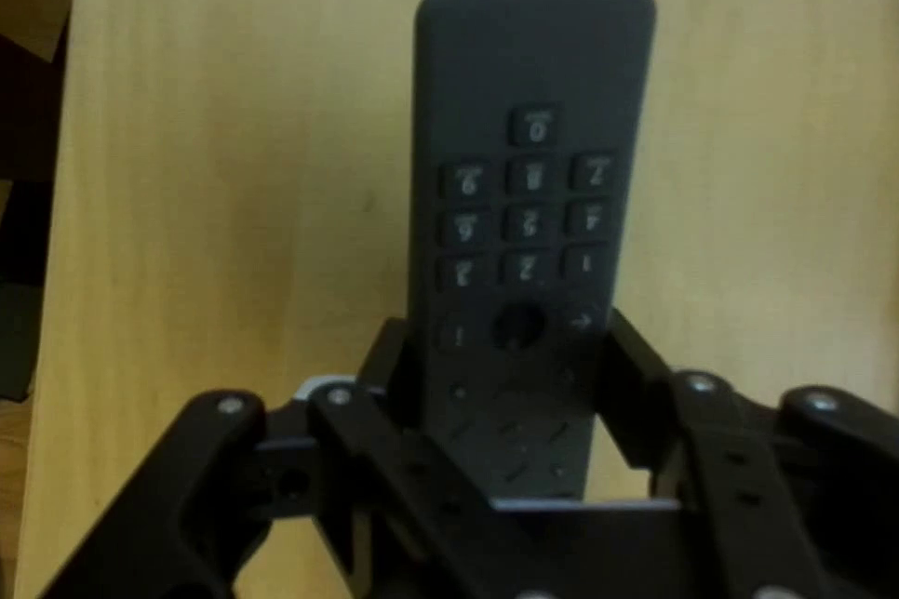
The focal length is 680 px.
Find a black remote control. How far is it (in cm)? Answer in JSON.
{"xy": [530, 67], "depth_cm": 12.8}
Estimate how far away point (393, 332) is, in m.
0.16
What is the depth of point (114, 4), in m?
0.18
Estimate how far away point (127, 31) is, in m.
0.18
